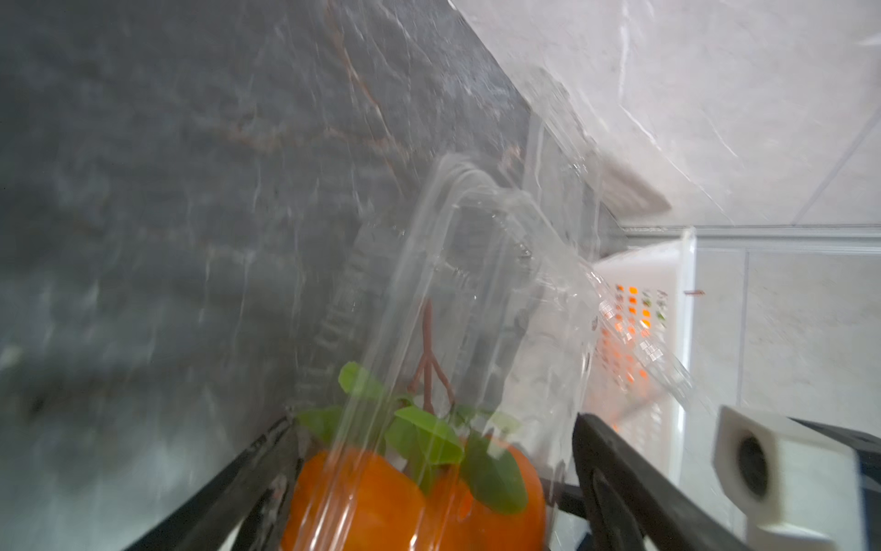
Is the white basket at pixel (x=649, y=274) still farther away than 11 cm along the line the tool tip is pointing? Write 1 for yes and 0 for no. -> 1
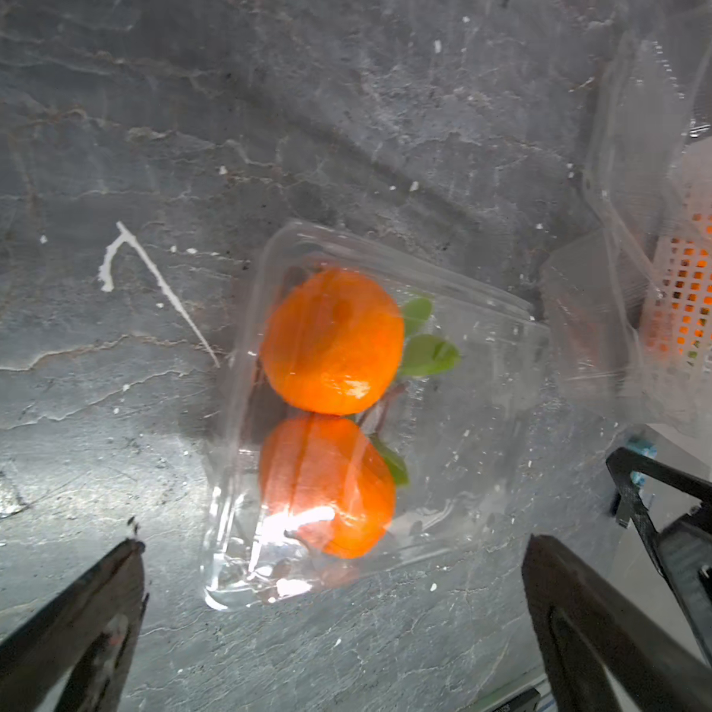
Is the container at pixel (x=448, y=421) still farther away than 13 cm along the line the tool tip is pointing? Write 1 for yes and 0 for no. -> 1
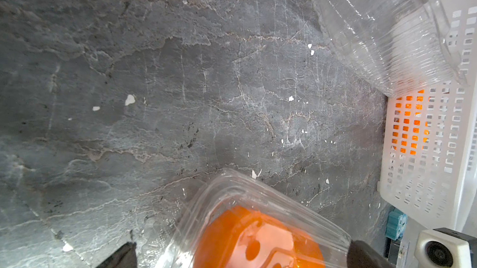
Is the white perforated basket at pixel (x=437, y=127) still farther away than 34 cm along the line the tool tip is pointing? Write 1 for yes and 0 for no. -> 0
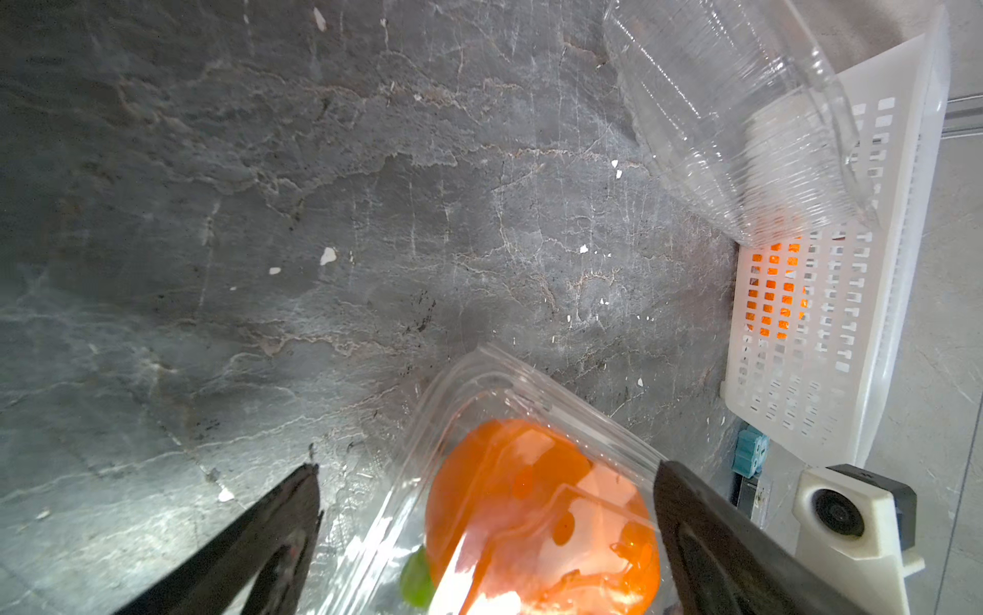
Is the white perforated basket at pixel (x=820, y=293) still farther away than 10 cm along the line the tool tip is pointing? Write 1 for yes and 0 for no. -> 1
